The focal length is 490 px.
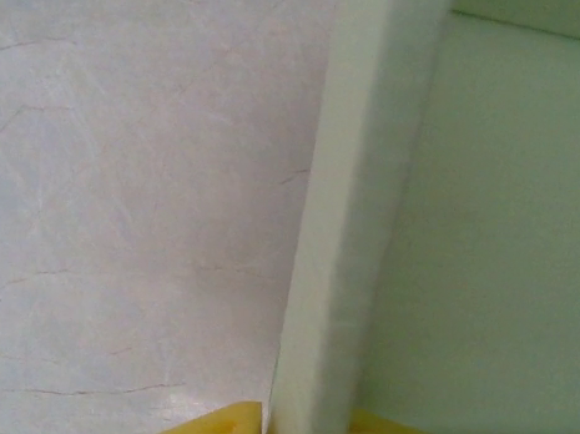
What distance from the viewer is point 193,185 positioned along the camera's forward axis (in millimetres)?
122

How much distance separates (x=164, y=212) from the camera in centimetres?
12.3

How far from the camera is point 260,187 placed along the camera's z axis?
12.2 centimetres

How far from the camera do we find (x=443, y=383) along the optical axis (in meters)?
0.108

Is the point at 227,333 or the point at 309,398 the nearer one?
the point at 309,398

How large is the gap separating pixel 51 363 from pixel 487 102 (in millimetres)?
125

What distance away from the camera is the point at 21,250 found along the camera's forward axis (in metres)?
0.125

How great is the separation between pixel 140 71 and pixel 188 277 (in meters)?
0.052

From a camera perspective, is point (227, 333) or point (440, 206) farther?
point (227, 333)

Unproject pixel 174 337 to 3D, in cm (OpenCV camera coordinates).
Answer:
(-3.1, 3.2, 12.8)

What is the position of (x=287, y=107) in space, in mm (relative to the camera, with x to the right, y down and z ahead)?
(-1, -26, 120)

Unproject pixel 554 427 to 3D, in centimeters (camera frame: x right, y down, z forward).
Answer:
(6.1, 4.8, 11.1)

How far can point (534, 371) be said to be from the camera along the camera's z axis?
10.8 cm

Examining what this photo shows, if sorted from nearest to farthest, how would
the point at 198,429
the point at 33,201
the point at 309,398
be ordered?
1. the point at 309,398
2. the point at 198,429
3. the point at 33,201

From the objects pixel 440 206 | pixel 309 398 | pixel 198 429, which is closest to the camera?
pixel 309 398

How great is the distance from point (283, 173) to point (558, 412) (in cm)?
8.5

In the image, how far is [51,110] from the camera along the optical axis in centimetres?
11.9

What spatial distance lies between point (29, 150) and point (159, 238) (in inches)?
1.52

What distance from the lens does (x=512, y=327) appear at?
107 mm

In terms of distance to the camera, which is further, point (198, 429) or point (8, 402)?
point (8, 402)

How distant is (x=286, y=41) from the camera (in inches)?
4.62

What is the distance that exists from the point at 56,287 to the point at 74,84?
2.05 inches

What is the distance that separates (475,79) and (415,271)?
41mm
